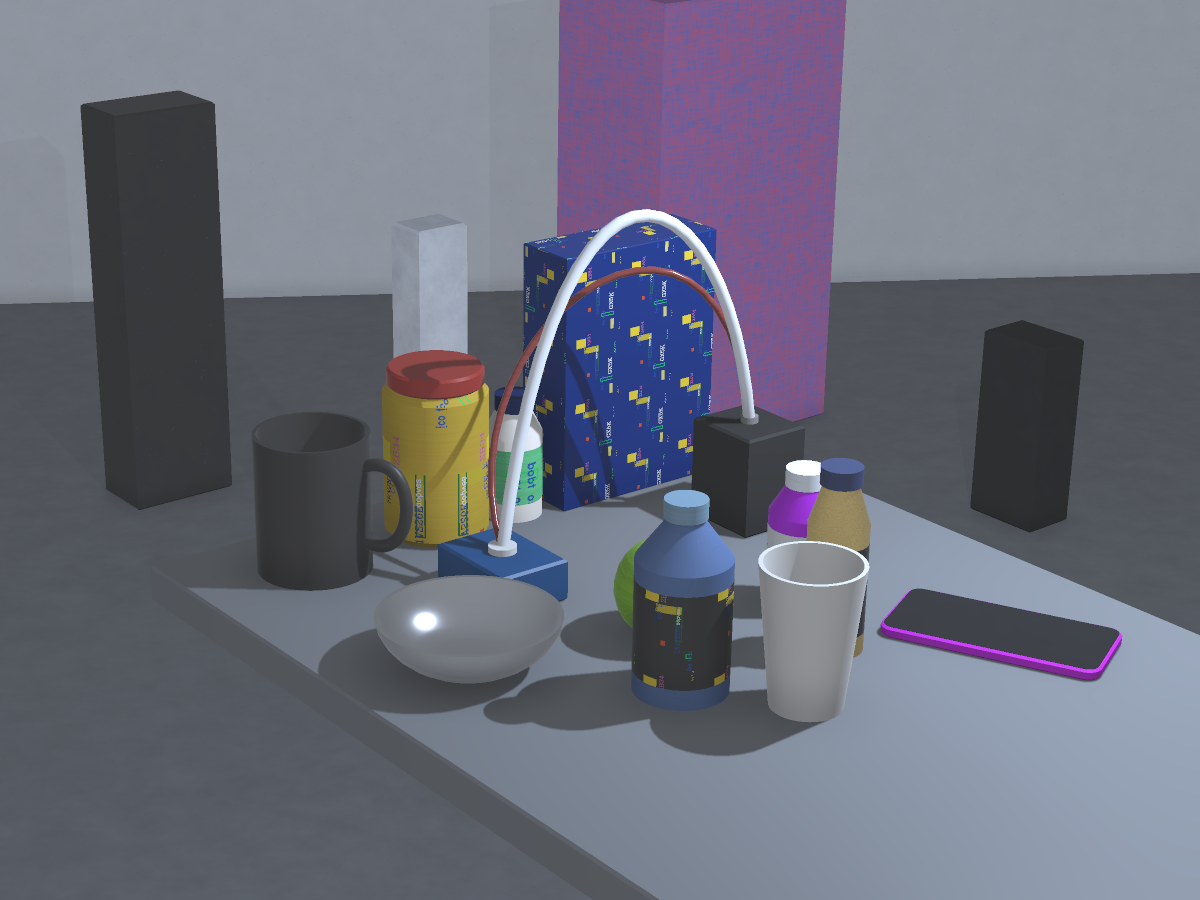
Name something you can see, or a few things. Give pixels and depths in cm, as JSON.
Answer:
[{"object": "phone", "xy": [1003, 633], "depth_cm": 160.1}, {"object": "bottle", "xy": [682, 609], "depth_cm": 147.5}]

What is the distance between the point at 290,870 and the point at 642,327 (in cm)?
134.1

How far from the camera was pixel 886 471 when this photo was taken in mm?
4233

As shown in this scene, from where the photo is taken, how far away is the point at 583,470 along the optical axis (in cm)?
181.5

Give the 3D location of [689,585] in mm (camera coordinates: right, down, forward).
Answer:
(58, 88, 1469)

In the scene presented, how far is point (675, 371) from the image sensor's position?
6.055ft

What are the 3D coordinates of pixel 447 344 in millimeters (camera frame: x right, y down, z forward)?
(-221, -153, 3272)

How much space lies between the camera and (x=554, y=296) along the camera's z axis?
1762 millimetres

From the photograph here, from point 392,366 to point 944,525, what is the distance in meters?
2.408

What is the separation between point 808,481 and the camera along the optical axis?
1.611 m

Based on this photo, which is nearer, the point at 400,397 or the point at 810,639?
the point at 810,639

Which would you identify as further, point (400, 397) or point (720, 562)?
point (400, 397)

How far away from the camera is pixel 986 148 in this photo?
528.7cm

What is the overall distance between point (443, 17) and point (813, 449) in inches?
54.63

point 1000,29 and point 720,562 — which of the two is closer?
point 720,562

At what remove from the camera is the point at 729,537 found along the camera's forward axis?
69.80 inches

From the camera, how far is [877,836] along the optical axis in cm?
135.7

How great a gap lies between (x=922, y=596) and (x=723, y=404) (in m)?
2.670
